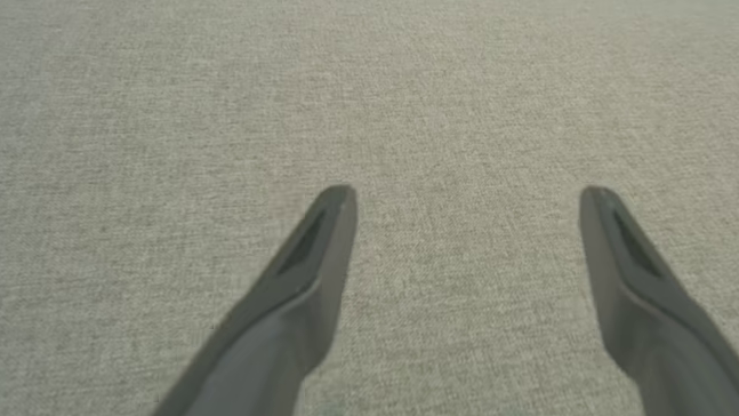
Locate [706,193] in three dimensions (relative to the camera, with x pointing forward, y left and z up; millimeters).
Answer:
(203, -133, 5)

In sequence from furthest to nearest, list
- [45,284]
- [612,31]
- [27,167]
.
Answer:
[612,31], [27,167], [45,284]

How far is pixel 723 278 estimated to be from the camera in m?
0.175

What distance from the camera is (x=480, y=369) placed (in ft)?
0.500

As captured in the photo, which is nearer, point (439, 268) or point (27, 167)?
point (439, 268)

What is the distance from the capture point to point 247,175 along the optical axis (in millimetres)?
202

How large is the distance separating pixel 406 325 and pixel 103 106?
5.90 inches

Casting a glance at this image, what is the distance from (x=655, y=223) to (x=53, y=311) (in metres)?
0.192

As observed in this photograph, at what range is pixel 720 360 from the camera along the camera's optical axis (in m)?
0.066

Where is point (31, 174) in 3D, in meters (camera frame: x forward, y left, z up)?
(0.200, 0.112, 0.012)

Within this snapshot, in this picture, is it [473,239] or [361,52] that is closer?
[473,239]

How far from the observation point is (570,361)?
15.4cm

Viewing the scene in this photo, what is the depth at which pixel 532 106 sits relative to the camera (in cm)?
24.0

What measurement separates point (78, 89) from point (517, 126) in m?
0.179

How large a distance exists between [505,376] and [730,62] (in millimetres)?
254

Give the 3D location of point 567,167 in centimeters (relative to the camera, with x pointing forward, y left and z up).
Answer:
(21.1, -7.8, 1.6)

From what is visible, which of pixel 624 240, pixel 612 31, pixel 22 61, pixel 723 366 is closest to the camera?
pixel 723 366

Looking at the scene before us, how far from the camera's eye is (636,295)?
77 millimetres

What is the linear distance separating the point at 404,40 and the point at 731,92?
0.565ft

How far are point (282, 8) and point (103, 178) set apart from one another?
153mm

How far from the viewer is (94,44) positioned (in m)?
0.265

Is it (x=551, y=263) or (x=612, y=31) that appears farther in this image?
(x=612, y=31)

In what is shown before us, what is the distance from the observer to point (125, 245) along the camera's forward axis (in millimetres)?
179
